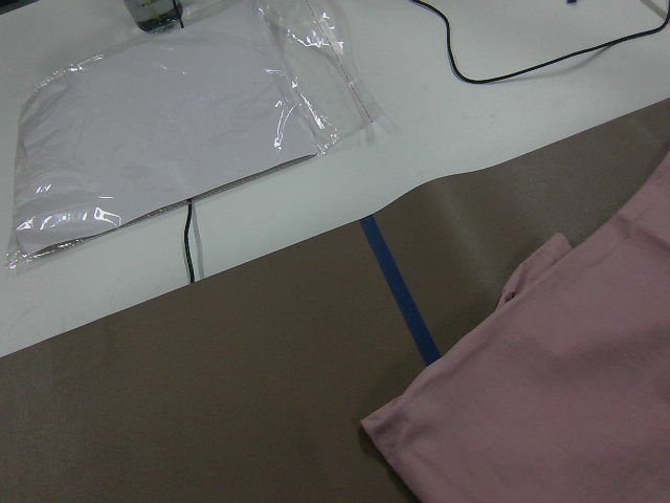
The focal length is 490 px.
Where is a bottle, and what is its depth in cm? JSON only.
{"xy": [157, 18], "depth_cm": 66.6}
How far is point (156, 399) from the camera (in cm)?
29.8
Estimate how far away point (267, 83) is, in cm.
57.4
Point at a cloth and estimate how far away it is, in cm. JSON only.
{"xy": [545, 408], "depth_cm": 25.7}
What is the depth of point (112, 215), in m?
0.51
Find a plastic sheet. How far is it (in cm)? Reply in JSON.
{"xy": [161, 121], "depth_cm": 56.9}
